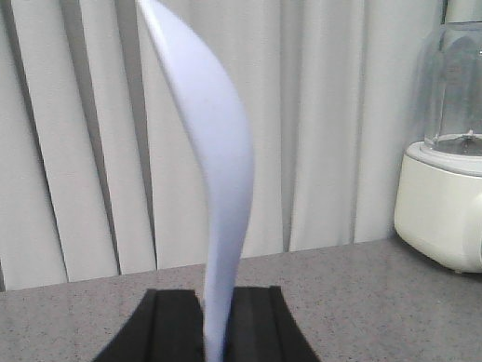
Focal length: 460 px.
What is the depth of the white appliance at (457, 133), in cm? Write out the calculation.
Real span ~ 36.0 cm
Edges: (457, 23), (457, 271)
Span in pixels = 271 - 23 = 248 px
Depth = focal length * real span / span in pixels = 460 * 36.0 / 248 = 66.8 cm
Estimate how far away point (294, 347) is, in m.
0.095
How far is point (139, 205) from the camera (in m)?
0.723
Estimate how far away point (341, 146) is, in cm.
77.8
